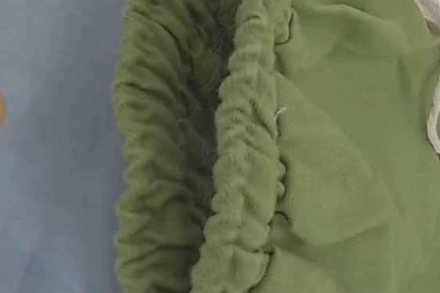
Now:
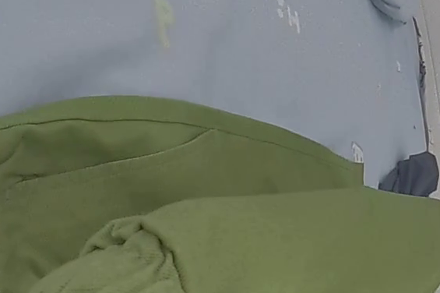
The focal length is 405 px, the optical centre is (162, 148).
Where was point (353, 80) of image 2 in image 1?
out of view
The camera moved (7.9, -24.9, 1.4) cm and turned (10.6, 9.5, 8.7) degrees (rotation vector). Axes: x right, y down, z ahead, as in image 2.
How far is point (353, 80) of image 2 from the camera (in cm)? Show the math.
Match in image 1: out of view, so can't triangulate
Depth by eye: about 54.9 cm
